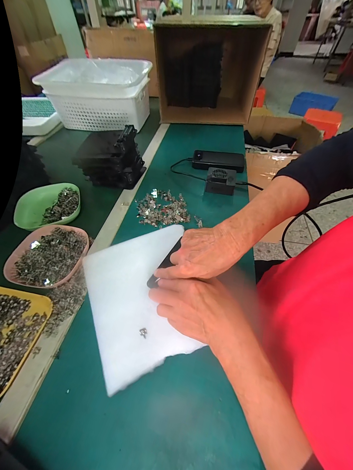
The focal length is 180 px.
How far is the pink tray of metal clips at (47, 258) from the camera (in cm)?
36.4
